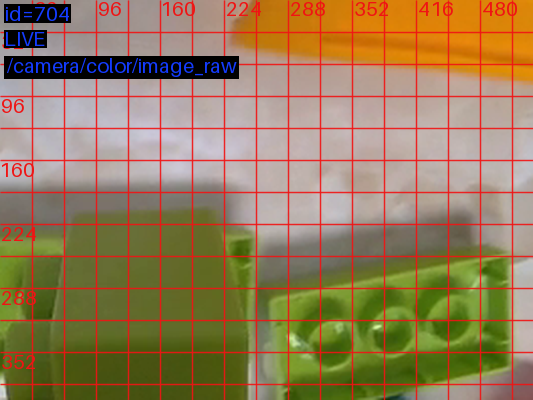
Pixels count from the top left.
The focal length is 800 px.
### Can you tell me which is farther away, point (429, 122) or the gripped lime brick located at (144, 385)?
Point (429, 122)

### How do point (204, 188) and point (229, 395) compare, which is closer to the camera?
Point (229, 395)

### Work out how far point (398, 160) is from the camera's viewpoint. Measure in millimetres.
210 mm

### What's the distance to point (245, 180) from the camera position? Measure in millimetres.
196 mm

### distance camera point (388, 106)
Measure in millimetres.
206 mm

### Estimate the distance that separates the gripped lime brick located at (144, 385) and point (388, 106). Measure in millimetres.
142 mm

